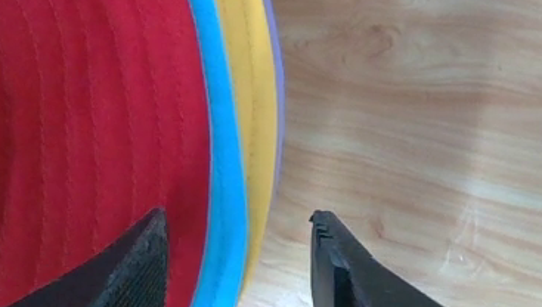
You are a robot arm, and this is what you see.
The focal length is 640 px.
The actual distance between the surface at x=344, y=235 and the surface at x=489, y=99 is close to 13.6 cm.
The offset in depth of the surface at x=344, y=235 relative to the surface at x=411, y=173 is -12.6 cm.
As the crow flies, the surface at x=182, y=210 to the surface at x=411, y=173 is 11.8 cm.
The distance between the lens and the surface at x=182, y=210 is 16.6 cm.
